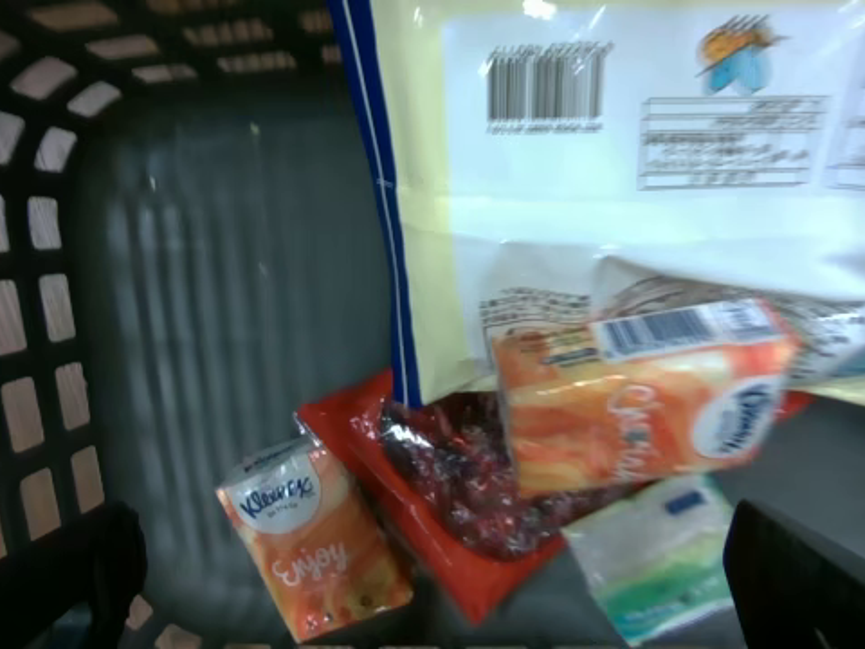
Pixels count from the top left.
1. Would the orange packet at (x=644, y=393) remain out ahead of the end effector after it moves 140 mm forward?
no
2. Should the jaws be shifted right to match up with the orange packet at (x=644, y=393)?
yes
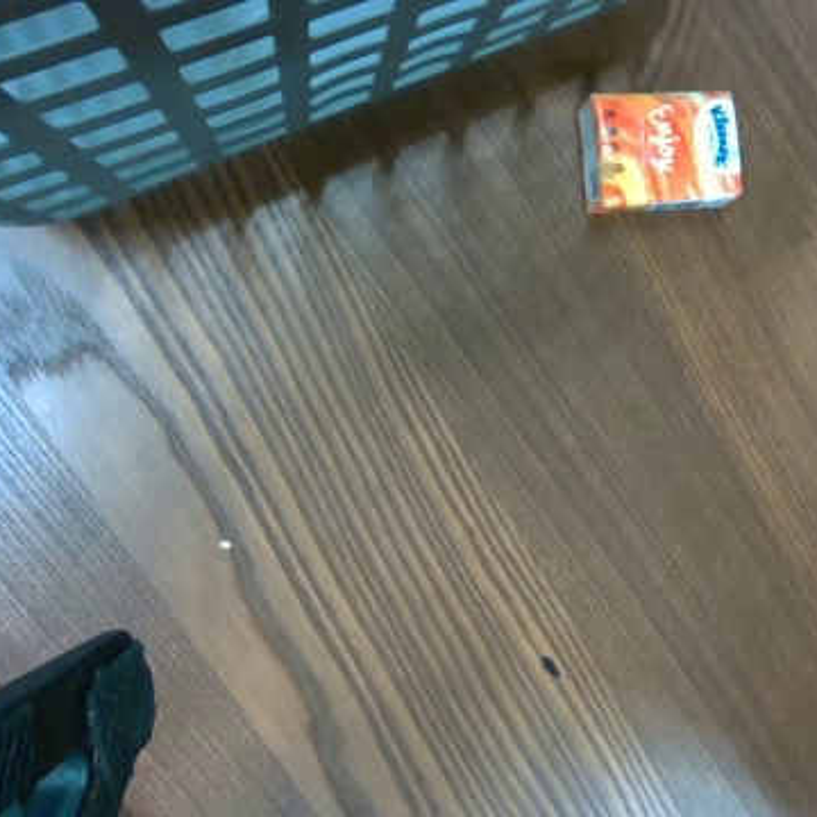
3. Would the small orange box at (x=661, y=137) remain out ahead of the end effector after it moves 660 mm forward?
no
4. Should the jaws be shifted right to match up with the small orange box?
yes
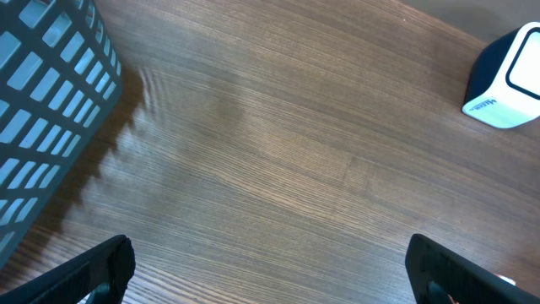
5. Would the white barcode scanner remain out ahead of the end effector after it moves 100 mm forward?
yes
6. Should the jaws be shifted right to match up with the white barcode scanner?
yes
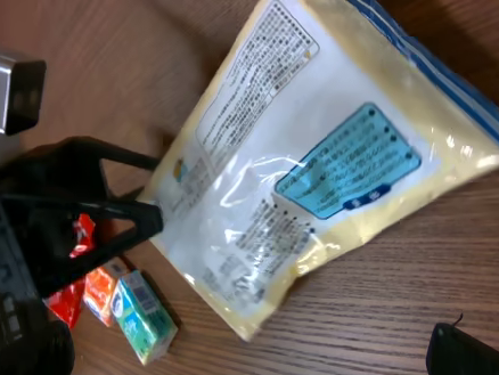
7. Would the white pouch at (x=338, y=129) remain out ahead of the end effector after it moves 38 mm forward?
yes
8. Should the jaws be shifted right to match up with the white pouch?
yes
